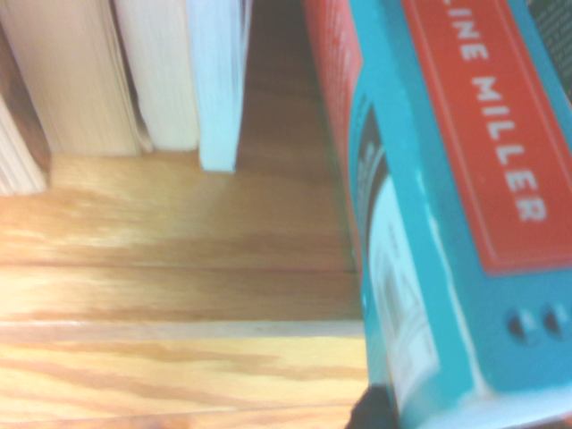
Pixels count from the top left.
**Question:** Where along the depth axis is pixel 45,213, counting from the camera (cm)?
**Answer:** 17.8cm.

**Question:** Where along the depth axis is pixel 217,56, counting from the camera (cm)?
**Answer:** 16.0cm.

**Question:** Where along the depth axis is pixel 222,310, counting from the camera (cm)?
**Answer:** 18.2cm.

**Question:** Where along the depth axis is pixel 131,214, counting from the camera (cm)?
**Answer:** 18.6cm.

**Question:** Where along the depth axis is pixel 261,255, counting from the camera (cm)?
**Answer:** 19.5cm.

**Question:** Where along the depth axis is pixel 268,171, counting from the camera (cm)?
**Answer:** 21.1cm.

